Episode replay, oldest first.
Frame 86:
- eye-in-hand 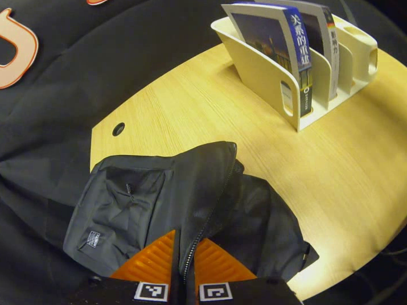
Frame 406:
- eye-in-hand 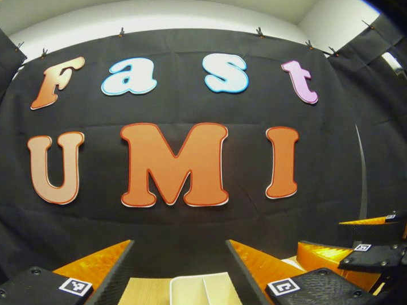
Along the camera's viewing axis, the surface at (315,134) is 60.7 cm out.
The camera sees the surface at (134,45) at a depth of 54.5 cm.
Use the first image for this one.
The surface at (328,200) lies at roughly 23.8 cm from the camera.
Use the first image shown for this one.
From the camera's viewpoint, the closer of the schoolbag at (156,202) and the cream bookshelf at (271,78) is the cream bookshelf.
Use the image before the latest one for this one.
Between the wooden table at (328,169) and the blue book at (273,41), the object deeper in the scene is the wooden table.
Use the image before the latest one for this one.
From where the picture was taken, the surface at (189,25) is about 41.5 cm away.
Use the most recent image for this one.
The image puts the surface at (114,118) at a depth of 49.4 cm.
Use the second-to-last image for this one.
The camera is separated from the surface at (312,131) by 30.2 cm.
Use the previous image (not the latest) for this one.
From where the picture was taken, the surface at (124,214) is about 30.8 cm away.
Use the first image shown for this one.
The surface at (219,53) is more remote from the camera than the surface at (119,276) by 44.1 cm.
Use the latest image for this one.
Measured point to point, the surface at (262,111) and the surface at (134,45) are 54.0 cm apart.
